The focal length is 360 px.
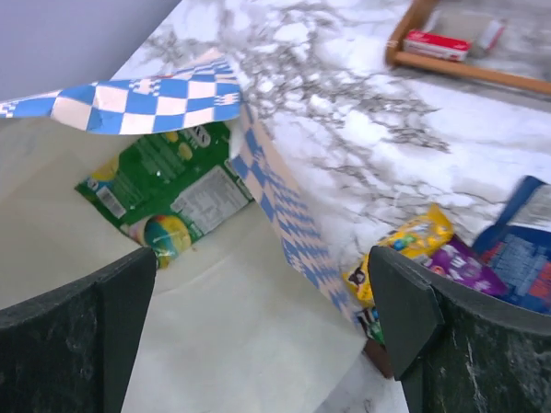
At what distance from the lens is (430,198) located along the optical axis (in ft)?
1.198

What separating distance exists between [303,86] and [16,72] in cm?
44.8

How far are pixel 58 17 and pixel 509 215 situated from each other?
67.2 cm

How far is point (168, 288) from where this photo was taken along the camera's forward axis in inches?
16.39

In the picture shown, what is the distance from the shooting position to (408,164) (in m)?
0.388

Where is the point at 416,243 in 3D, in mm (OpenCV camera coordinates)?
(123, 32, 315)

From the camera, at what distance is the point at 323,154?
427mm

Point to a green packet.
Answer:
(170,194)

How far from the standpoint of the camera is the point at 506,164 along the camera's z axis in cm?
35.4

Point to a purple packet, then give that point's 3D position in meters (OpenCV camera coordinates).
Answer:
[461, 264], at (0.153, 0.048, 0.295)

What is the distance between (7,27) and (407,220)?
61.2 cm

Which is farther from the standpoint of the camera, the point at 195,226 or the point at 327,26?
the point at 327,26

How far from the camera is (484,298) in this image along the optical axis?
0.295ft

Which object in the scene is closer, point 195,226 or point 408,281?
point 408,281

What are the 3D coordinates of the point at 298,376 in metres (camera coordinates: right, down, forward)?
(0.021, 0.161, 0.340)

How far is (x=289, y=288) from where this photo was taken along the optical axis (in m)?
0.375

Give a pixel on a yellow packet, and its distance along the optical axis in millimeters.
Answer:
(410, 240), 318 millimeters

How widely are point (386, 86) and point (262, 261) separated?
256mm

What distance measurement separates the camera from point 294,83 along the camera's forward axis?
19.16 inches
